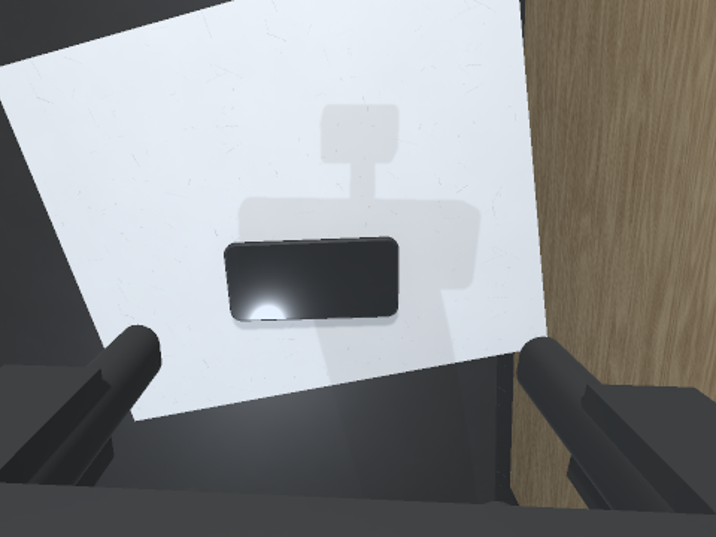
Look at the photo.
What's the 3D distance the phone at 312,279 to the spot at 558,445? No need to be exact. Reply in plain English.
Somewhere around 39 in.
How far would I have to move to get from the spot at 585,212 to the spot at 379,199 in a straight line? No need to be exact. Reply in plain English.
It comes to 27 in.
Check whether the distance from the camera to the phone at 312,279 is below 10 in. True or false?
False
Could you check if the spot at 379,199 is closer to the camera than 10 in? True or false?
False
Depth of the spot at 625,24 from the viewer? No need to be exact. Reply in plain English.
29 in.
